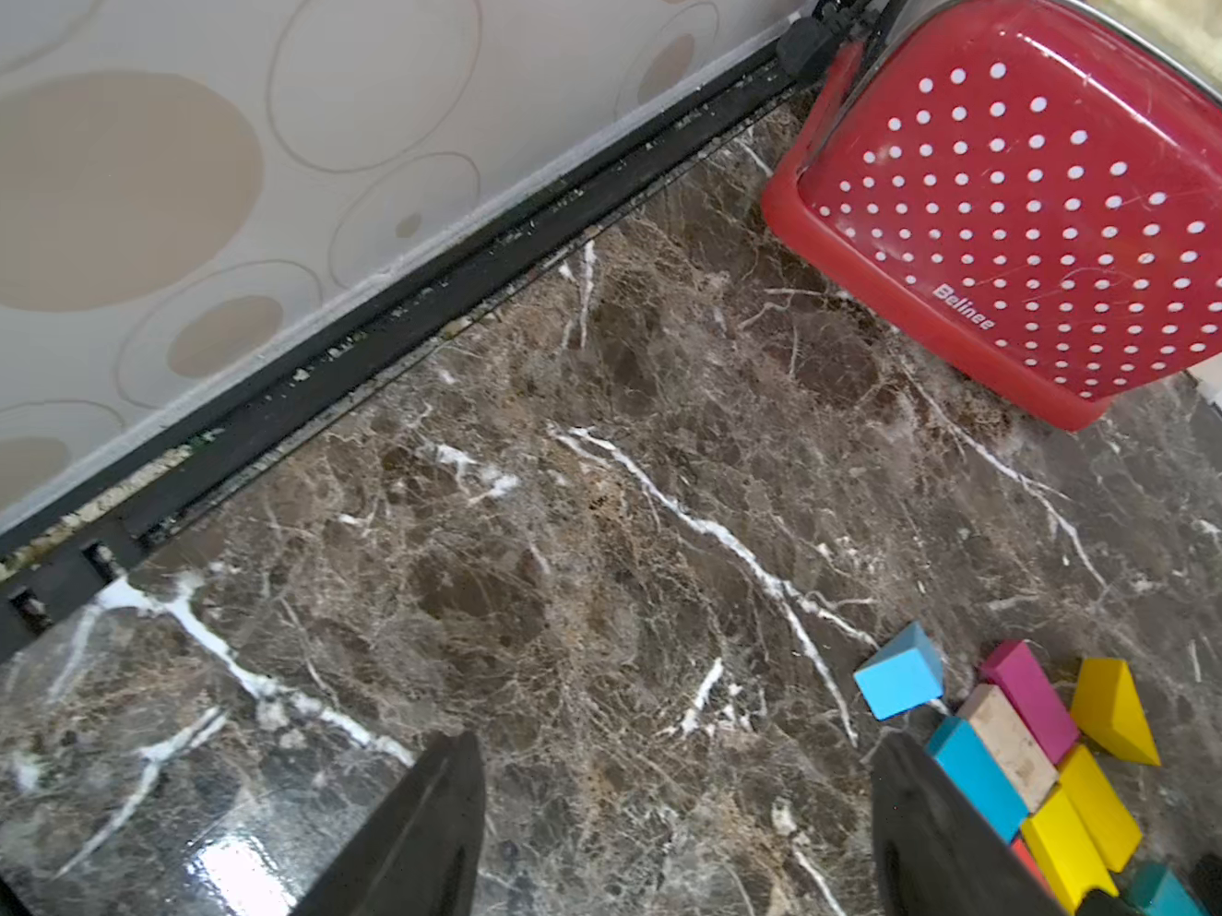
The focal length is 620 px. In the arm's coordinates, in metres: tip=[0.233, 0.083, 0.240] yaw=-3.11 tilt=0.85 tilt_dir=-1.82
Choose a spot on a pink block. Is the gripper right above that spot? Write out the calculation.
Pink block: at (1007, 670)
Going straight down, the gripper lands at: (531, 689)
Gap right in the image ≈ 0.279 m
Gap up in the image ≈ 0.004 m
Image right, in the arm's axes = (cos(yaw), sin(yaw)) = (cos(-3.11), sin(-3.11)) = (-1.000, -0.032)
Image up, in the arm's axes = (-sin(yaw), cos(yaw)) = (0.032, -1.000)
Move = gap right × image right + gap up × image up = 0.279 × (-1.000, -0.032) + 0.004 × (0.032, -1.000) = (-0.279, -0.013) m
Goal = tip + move = (0.233, 0.083) + (-0.279, -0.013) = (-0.046, 0.070) m
Distance to move = √((-0.279)² + (-0.013)²) = 0.279 m
Lined up (within 0.02 m)? 0.279 ≥ 0.02, so no
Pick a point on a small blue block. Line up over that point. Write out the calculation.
Small blue block: at (903, 674)
Going straight down, the gripper lands at: (531, 689)
Gap right in the image ≈ 0.202 m
Gap up in the image ≈ 0.004 m
Image right, in the arm's axes = (cos(yaw), sin(yaw)) = (cos(-3.11), sin(-3.11)) = (-1.000, -0.032)
Image up, in the arm's axes = (-sin(yaw), cos(yaw)) = (0.032, -1.000)
Move = gap right × image right + gap up × image up = 0.202 × (-1.000, -0.032) + 0.004 × (0.032, -1.000) = (-0.202, -0.010) m
Goal = tip + move = (0.233, 0.083) + (-0.202, -0.010) = (0.031, 0.073) m
Distance to move = √((-0.202)² + (-0.010)²) = 0.202 m
Lined up before moving (within 0.02 m)? 0.202 ≥ 0.02, so no
